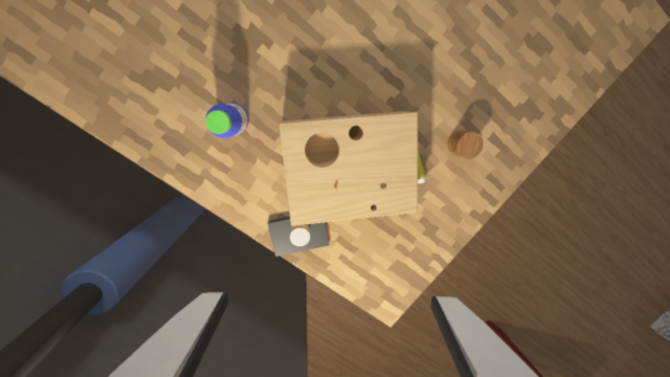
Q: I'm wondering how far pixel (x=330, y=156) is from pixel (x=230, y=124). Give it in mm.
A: approximately 157mm
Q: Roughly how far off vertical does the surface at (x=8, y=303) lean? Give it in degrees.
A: approximately 0°
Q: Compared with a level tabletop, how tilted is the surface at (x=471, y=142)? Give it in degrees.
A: approximately 0°
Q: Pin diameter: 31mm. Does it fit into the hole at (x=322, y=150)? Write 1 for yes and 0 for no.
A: 1
